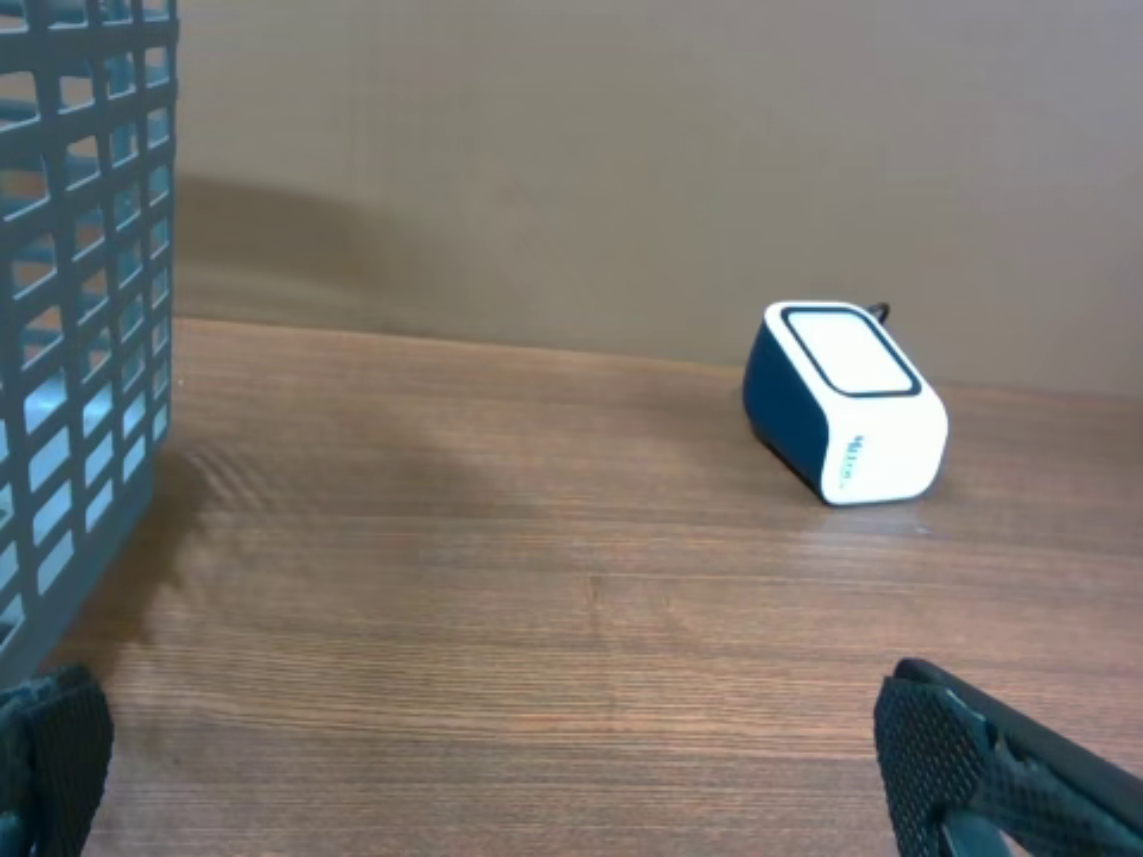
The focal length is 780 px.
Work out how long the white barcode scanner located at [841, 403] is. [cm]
14.2 centimetres
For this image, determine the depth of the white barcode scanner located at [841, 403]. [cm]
45.3 centimetres
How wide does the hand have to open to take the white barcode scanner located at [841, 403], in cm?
9.9 centimetres
